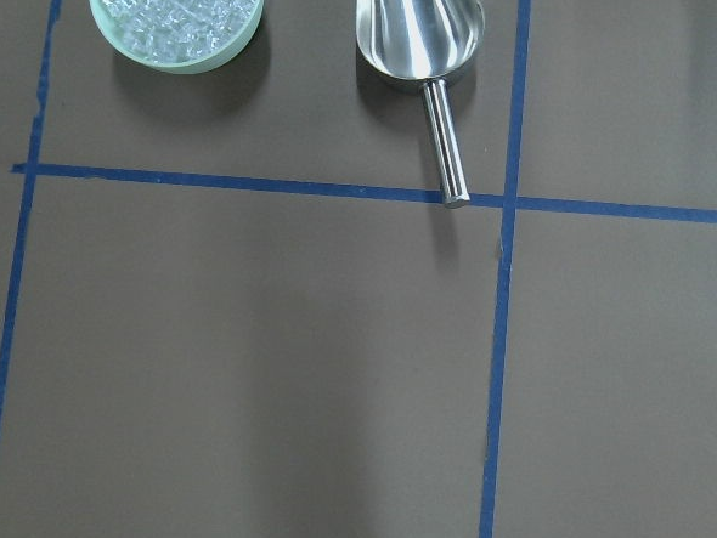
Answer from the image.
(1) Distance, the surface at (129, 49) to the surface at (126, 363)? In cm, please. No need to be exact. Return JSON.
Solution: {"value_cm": 25}
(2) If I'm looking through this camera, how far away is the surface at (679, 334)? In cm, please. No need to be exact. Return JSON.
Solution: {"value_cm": 43}
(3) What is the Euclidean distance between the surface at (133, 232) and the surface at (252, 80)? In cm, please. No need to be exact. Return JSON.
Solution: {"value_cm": 16}
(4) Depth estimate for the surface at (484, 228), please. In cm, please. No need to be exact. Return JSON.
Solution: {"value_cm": 44}
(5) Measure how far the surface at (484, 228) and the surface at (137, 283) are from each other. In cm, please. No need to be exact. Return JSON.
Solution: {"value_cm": 29}
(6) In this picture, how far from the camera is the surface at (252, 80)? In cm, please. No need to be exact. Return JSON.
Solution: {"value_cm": 47}
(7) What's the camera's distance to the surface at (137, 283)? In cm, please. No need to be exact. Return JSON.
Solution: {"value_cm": 47}
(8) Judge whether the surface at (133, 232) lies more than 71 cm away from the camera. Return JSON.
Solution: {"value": false}
